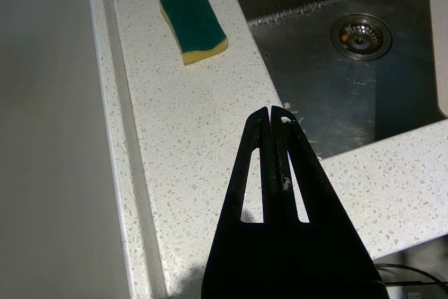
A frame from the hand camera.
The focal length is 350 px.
- Judging by the image, how wide do you think the drain strainer seen at (360, 32) is?
- Probably around 11.5 cm.
- From where this photo was taken, how far away is the drain strainer seen at (360, 32)?
- Around 67.2 cm.
- What is the depth value of the sponge seen at (189, 14)?
- That's 39.6 cm.
